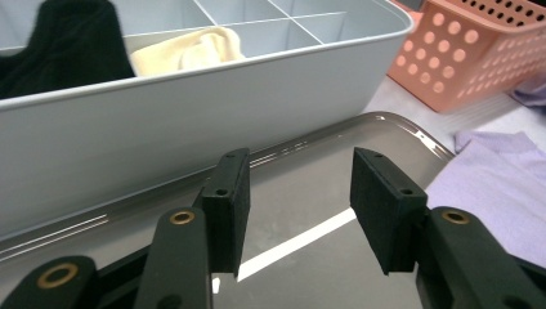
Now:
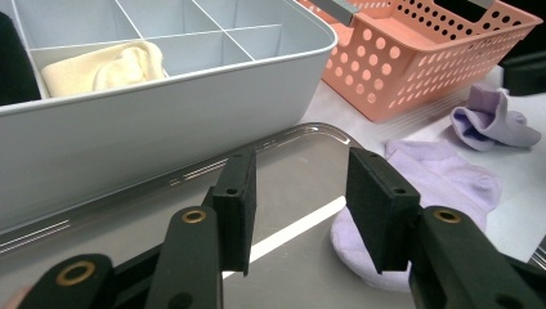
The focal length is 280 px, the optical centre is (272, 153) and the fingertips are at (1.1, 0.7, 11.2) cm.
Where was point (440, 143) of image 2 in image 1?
[517, 135]
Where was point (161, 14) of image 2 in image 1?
[225, 5]
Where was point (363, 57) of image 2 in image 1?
[432, 43]
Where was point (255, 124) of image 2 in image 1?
[318, 112]
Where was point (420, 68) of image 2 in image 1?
[498, 54]
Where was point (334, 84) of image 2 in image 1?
[394, 74]
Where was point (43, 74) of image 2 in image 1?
[133, 58]
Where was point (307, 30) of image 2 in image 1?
[376, 15]
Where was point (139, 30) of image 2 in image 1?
[212, 18]
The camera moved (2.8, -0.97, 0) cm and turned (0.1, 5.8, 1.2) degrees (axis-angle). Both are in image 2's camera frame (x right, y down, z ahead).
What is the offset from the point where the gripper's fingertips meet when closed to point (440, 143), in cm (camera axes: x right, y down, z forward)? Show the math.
Match in image 1: (517, 135)
Lens distortion: small
Corrected for the turn = (517, 135) rotated by (-0.1, -5.8, -1.2) degrees = (470, 132)
Shift in x = 470 − 440 = 30 px
Pixels from centre = 470 − 272 = 198 px
Depth = (focal length × move right − pixels from centre × move ahead) / shift = (280 × 2.8 − 198 × 0) / 30 = (784 − 0) / 30 = 784 / 30 = 26.1 cm
Right of the camera ≈ 15.8 cm
Down from the camera ≈ -1.0 cm
From the fingertips = (right, down, depth) − fingertips = (15.8, -1.0, 26.1) − (1.1, 0.7, 11.2) = (14.7, -1.7, 14.9) cm
Between the fingers? no
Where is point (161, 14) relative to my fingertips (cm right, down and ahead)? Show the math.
Match in image 1: (225, 5)
Lens distortion: small
Corrected for the turn = (225, 5) rotated by (-0.1, -5.8, -1.2) degrees = (192, 4)
Shift in x = 192 − 161 = 31 px
Pixels from centre = 192 − 272 = -80 px
Depth = (focal length × move right − pixels from centre × move ahead) / shift = (280 × 2.8 − (-80) × 0) / 31 = (784 − 0) / 31 = 784 / 31 = 25.3 cm
Right of the camera ≈ -10.1 cm
Down from the camera ≈ -12.7 cm
From the fingertips = (right, down, depth) − fingertips = (-10.1, -12.7, 25.3) − (1.1, 0.7, 11.2) = (-11.2, -13.4, 14.1) cm
Between the fingers? no
